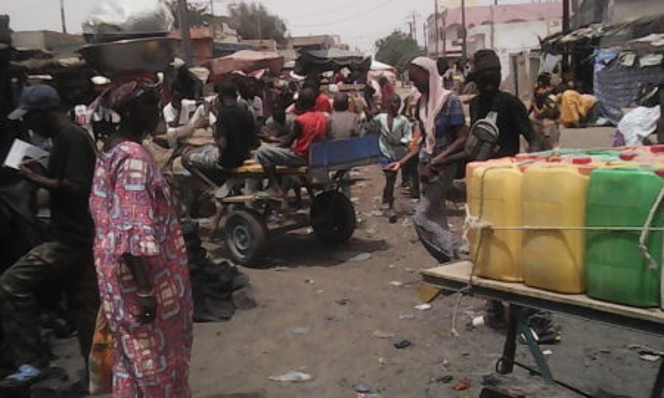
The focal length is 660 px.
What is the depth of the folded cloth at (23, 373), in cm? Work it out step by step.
Endpoints: (4, 380), (40, 369)
Physical size ≈ 23.8 cm
Apparent size = √((40 − 4)² + (380 − 369)²) = 38 px
Distance = focal length × physical size / apparent size = 660 × 23.8 / 38 = 413.4 cm
